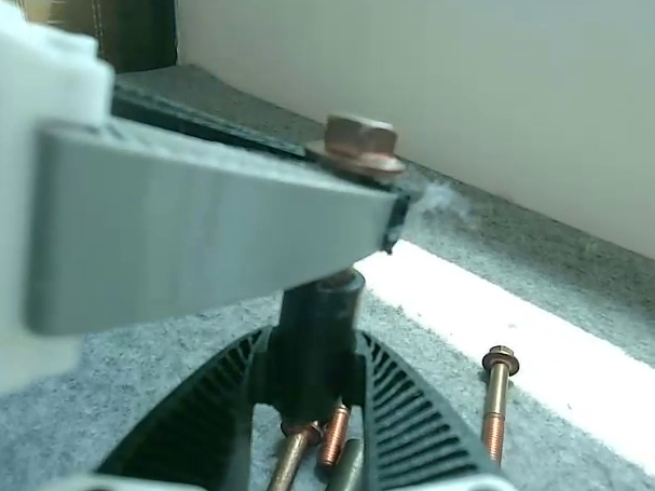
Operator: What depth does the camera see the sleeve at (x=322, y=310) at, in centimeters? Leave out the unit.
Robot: 10.9
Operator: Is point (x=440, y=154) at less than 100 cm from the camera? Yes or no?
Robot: Yes
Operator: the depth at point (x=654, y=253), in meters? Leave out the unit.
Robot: 0.407
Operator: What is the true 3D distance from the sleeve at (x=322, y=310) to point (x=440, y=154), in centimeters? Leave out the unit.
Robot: 42.6
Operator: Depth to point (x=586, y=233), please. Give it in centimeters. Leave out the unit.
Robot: 43.3
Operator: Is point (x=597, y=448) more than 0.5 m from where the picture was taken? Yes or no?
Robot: No
